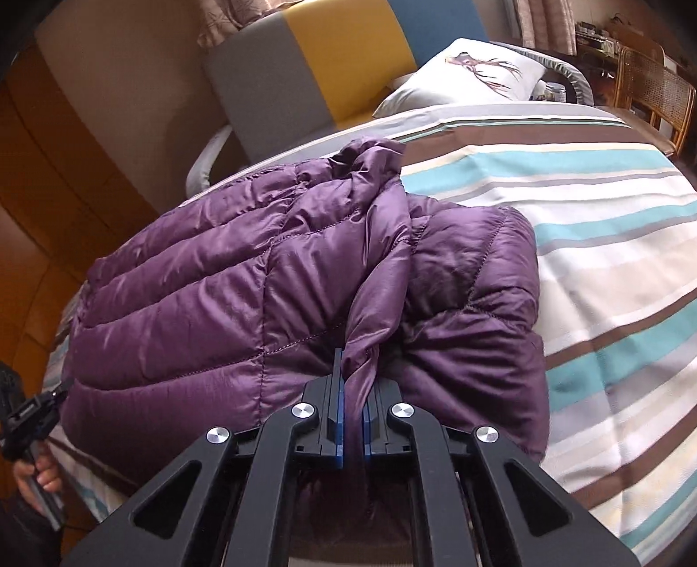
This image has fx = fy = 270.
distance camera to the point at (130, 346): 13.4 cm
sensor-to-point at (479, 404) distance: 8.7 cm
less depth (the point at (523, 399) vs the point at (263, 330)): the point at (523, 399)
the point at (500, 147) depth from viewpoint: 22.7 cm
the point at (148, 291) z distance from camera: 16.1 cm
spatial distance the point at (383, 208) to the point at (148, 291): 17.1 cm
